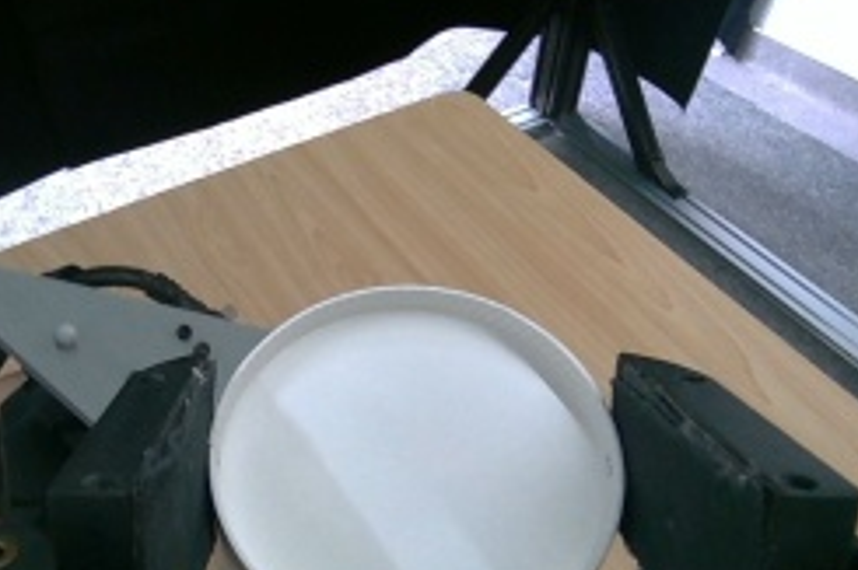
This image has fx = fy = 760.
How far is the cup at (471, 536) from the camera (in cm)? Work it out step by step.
Actual size ≈ 4.4 cm
Edge pixels: (225, 536), (614, 536)
Size in pixels = 614 − 225 = 389 px
Depth = focal length × actual size / size in pixels = 760 × 4.4 / 389 = 8.6 cm
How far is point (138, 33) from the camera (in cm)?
126.0
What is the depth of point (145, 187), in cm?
153.0
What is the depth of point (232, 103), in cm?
144.4
